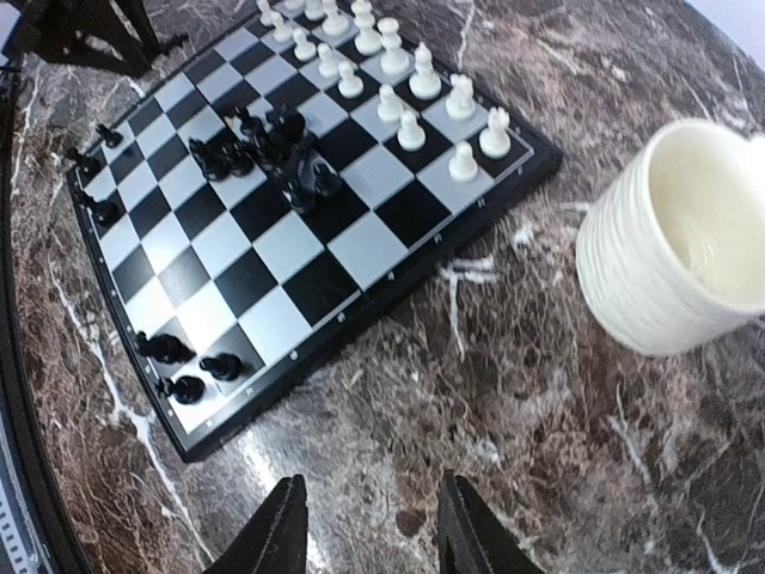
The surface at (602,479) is zero centimetres above the work surface.
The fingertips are eleven centimetres off the work surface.
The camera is twenty-two centimetres above the work surface.
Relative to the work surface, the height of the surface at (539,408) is zero centimetres.
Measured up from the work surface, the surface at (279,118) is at three centimetres.
